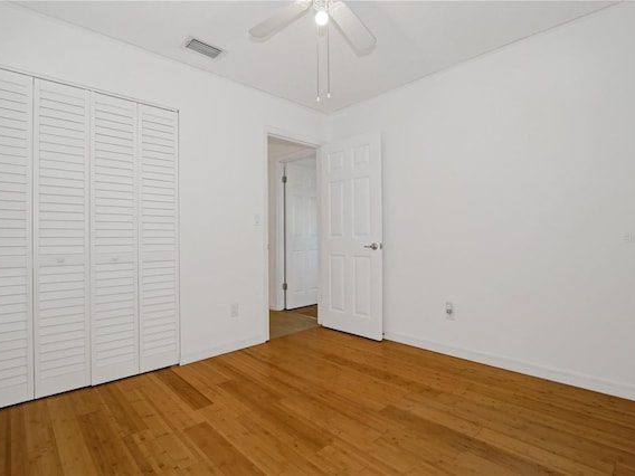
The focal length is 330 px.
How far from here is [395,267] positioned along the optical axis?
3407mm

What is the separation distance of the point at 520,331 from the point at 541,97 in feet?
5.86

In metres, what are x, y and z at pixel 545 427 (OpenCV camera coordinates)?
(1.28, 1.07, 1.90)

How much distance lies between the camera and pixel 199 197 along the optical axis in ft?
9.48

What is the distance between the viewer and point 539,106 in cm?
253

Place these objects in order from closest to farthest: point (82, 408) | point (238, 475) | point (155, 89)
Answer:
point (238, 475) < point (82, 408) < point (155, 89)

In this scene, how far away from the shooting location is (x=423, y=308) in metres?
3.19

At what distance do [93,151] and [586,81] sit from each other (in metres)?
3.52

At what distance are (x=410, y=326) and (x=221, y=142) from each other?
2.54 m

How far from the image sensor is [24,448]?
5.40ft

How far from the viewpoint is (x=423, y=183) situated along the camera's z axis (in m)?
3.19

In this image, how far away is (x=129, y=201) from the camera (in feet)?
8.21

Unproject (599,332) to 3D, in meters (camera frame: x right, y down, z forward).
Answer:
(1.92, 0.64, 2.31)

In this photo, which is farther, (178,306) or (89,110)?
(178,306)

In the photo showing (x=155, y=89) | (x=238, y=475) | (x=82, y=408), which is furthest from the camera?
(x=155, y=89)

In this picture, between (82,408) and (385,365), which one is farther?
(385,365)

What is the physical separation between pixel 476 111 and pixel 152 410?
3314 millimetres

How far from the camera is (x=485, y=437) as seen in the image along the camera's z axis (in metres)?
1.80

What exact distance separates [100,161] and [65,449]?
5.99ft

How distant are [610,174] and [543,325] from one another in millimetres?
1140

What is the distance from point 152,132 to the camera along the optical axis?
263cm

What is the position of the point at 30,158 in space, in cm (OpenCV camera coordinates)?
(-188, -52, 209)

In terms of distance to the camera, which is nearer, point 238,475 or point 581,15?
point 238,475
